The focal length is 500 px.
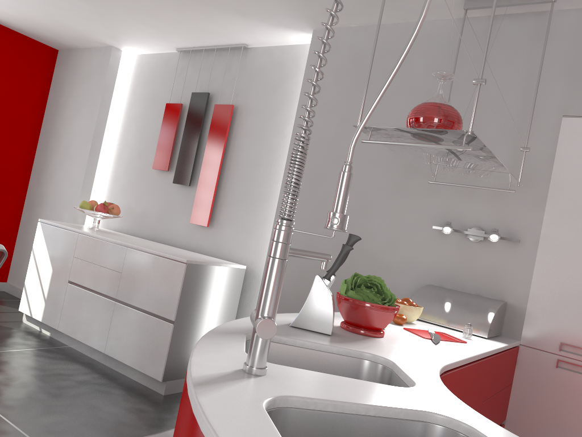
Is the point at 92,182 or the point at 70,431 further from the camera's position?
the point at 92,182

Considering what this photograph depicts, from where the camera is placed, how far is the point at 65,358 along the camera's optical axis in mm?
3557

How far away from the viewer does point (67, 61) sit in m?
5.23

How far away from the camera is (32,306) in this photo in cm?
411

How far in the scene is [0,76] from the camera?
494cm

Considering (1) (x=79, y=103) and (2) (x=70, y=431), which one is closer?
(2) (x=70, y=431)

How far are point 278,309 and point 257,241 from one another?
64cm

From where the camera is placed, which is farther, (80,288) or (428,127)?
(80,288)

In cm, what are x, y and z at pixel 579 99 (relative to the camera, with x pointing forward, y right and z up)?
(252, 144, 60)

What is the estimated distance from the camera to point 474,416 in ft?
3.34

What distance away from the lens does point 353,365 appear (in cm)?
144

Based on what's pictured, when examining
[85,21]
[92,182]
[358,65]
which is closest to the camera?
[358,65]

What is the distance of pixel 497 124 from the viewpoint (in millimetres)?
2726

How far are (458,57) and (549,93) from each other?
55cm

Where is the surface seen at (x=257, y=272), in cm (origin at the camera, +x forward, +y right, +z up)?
(374, -25, -40)

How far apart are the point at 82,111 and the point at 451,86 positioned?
370 centimetres

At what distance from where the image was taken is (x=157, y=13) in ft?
12.5

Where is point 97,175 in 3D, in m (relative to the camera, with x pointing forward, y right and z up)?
(5.02, -1.93, 0.43)

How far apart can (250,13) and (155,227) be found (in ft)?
6.55

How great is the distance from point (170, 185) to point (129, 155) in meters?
0.68

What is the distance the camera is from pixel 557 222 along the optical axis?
250cm

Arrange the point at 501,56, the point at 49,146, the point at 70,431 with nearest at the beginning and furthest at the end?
the point at 70,431 → the point at 501,56 → the point at 49,146

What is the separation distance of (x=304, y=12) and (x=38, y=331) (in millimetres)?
3195
